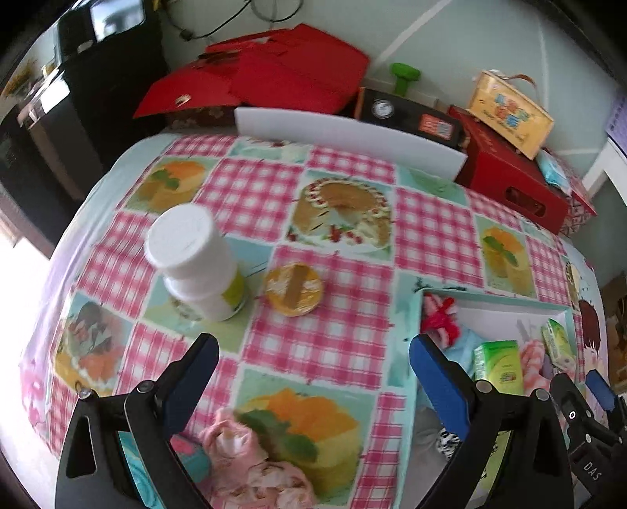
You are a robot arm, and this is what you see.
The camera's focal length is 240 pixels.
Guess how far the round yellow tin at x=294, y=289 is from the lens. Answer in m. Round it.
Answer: 0.21 meters.
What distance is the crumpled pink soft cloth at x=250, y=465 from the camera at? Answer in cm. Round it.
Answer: 13 centimeters.
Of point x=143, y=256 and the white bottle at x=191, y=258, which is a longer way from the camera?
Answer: Point x=143, y=256.
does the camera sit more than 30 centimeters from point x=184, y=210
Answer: No.
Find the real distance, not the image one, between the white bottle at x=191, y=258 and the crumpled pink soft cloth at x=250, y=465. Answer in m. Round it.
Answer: 0.15 meters.
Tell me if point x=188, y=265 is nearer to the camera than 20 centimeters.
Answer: Yes.
